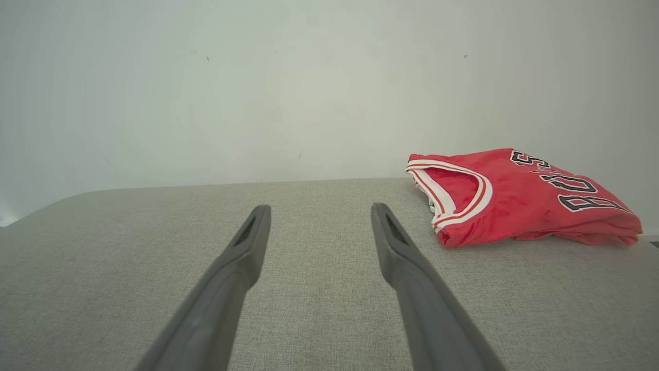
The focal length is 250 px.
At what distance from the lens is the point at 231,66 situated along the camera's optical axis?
58.3 centimetres

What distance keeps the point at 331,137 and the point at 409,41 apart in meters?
0.263

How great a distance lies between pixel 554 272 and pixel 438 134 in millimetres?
437

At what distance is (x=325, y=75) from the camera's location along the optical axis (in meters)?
0.574

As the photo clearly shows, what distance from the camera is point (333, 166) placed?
2.202 ft

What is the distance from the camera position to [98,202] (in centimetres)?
48.4

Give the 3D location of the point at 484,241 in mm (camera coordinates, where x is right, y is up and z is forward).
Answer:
(165, -40, 266)

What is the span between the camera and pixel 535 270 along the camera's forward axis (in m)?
0.249

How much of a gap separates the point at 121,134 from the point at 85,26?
0.261 m

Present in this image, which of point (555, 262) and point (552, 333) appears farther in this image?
point (555, 262)

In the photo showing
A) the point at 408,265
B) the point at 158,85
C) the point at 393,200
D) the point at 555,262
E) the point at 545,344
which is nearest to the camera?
the point at 408,265

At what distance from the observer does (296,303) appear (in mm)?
234

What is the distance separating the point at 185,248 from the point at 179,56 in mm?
514

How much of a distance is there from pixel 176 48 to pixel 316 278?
25.26 inches

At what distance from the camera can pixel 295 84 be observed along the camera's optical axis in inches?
23.14

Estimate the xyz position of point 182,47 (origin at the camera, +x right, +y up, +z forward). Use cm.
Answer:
(-34.2, 36.3, 57.4)

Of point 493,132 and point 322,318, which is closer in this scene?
point 322,318

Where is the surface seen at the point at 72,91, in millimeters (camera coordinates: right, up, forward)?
(-690, 302, 642)

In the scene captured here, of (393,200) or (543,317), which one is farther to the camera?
(393,200)

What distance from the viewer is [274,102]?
61.1 cm

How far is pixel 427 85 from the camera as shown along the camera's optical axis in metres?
0.564

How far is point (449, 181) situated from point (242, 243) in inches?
13.01

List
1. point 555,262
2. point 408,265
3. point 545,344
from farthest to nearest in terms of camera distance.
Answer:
point 555,262
point 545,344
point 408,265
